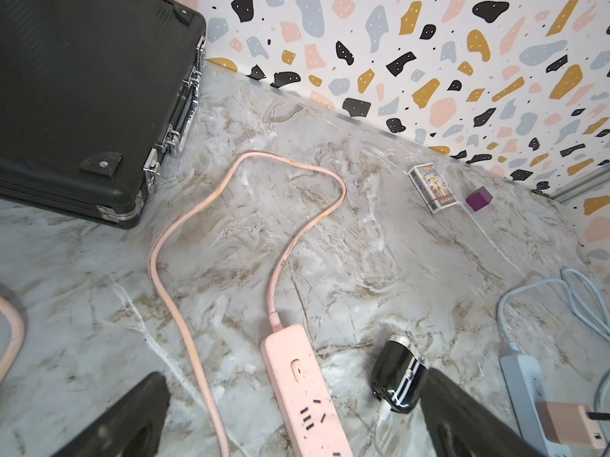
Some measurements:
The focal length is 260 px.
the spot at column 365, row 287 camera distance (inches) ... 13.4
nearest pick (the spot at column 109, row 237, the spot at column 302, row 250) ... spot at column 109, row 237
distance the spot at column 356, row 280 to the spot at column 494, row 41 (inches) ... 16.7
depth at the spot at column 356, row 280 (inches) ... 13.4
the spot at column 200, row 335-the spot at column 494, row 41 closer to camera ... spot at column 200, row 335
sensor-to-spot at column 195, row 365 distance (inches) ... 8.5
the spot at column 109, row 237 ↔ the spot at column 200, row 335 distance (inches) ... 5.0
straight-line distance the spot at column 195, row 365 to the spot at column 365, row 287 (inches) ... 8.6
